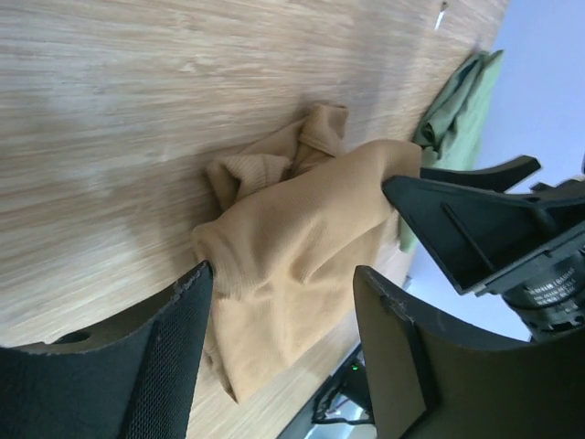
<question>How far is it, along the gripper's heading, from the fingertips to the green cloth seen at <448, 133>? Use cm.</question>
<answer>26.3 cm ahead.</answer>
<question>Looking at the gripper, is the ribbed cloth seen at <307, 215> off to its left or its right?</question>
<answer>It's right for the ribbed cloth seen at <307, 215>.</answer>
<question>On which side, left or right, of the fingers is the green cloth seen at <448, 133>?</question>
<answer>Right, as far as I can tell.</answer>
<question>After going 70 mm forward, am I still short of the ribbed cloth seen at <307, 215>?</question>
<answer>no</answer>
